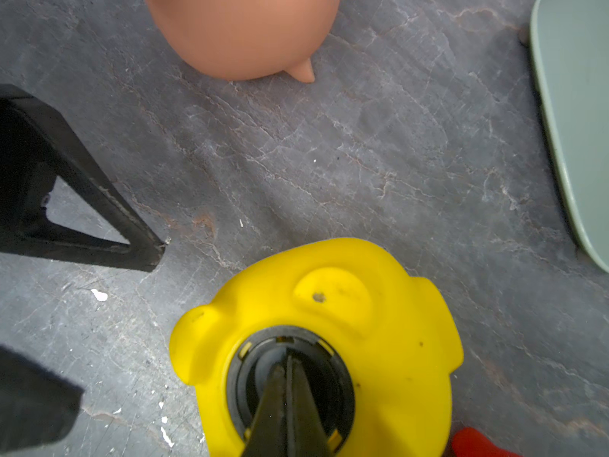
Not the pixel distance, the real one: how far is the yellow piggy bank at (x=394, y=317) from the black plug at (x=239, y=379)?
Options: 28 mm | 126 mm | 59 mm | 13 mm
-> 59 mm
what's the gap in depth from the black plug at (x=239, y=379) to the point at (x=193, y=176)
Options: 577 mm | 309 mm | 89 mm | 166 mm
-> 89 mm
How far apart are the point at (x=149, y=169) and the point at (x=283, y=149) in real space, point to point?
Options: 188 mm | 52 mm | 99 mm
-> 99 mm
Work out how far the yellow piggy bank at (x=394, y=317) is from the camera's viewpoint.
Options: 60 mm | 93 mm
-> 93 mm
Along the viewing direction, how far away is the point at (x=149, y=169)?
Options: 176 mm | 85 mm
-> 176 mm
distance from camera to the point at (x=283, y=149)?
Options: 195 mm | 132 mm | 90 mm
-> 195 mm
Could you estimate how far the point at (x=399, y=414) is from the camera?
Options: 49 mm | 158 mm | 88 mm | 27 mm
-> 88 mm
